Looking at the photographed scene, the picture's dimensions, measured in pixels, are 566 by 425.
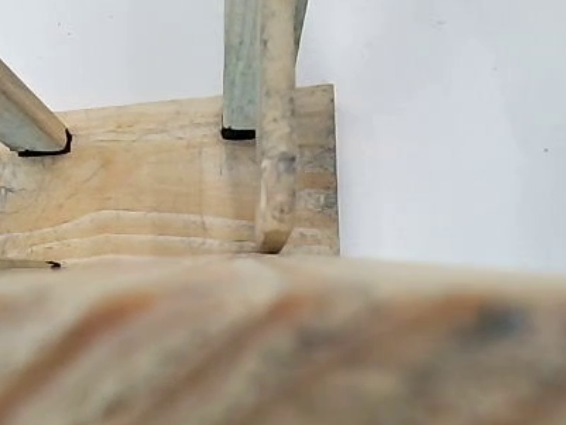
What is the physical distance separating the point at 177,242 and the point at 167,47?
6.82 inches

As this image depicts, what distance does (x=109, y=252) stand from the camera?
0.186 metres

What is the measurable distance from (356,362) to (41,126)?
0.207 m

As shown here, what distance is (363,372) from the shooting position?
62mm

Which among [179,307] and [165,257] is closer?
[179,307]

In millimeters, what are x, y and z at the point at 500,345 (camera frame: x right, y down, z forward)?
(32, 20, 66)

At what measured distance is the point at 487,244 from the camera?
250 millimetres

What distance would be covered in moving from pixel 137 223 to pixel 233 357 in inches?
5.73

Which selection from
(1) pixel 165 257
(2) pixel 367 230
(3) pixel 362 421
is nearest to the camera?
(3) pixel 362 421

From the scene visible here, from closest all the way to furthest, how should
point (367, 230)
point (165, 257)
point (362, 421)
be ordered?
point (362, 421)
point (165, 257)
point (367, 230)

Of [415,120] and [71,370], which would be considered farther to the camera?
[415,120]

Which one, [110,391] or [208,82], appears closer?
[110,391]

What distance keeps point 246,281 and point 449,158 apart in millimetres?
224

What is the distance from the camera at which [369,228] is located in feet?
0.833

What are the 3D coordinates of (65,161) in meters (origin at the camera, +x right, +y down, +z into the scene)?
(-0.120, -0.028, 0.229)

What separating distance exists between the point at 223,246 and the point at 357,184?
0.110 m

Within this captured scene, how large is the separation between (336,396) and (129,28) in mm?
309

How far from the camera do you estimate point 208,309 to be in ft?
0.222

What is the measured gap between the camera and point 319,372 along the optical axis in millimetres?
62

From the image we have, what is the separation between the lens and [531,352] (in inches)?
2.61

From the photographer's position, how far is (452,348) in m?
0.065

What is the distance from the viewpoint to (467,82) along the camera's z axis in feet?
0.924

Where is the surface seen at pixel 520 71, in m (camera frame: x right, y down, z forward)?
(0.141, -0.083, 0.284)
